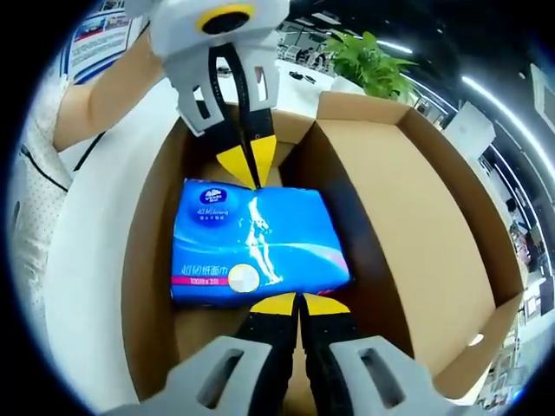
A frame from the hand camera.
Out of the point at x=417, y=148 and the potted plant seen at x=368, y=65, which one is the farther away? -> the potted plant seen at x=368, y=65
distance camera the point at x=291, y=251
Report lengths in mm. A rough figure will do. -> 125 mm
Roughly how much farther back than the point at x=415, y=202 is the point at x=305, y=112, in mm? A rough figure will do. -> 316 mm
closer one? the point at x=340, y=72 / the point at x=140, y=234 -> the point at x=140, y=234
